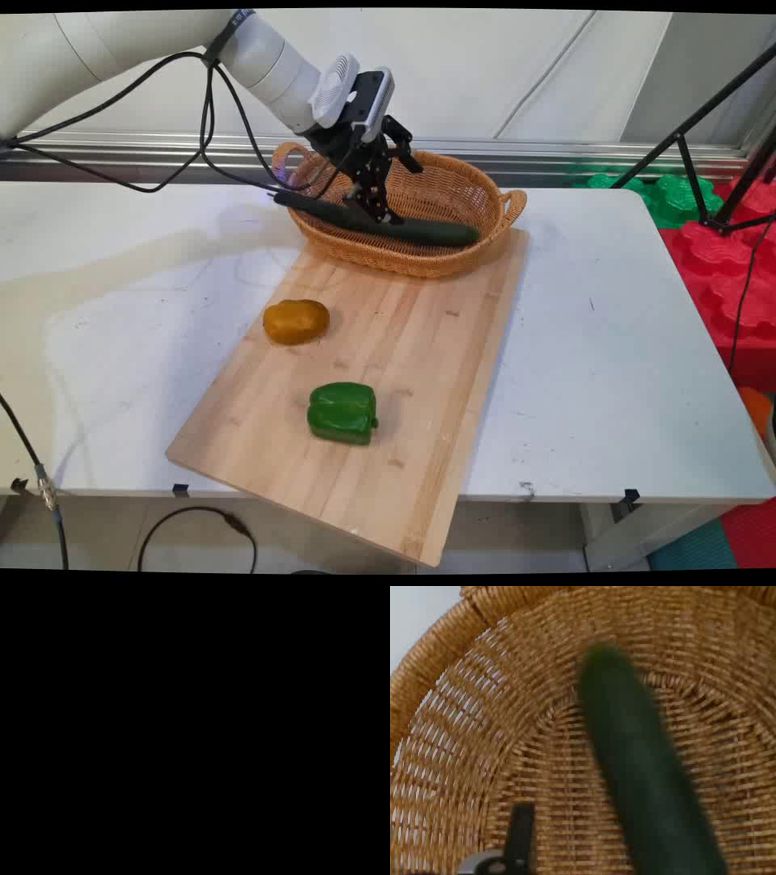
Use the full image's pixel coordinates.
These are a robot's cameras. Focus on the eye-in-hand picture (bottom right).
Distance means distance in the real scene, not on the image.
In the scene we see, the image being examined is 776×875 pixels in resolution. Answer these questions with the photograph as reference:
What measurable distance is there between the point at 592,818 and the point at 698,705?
0.081 m

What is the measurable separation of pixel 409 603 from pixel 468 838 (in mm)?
185

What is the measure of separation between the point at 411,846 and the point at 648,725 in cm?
14.4

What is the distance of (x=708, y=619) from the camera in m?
0.291

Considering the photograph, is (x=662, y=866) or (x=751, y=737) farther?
(x=751, y=737)

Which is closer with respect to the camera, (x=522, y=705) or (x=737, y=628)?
(x=737, y=628)

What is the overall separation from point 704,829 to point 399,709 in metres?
0.161

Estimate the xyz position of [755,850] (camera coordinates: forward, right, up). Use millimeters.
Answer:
(287, 79, -55)

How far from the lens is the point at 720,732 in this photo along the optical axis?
306 millimetres

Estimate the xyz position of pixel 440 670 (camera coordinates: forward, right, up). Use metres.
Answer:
(0.312, -0.074, 0.031)

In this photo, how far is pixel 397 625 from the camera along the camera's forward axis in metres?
0.427

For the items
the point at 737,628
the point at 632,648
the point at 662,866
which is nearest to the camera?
the point at 662,866

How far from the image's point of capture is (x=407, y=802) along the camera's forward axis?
1.067 feet

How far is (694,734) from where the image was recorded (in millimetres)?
311

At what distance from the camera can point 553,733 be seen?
1.119 feet

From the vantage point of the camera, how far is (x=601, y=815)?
0.320m

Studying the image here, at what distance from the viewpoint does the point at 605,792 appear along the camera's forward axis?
32.1 centimetres

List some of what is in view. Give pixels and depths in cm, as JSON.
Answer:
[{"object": "cucumber", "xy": [644, 766], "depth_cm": 27.9}]
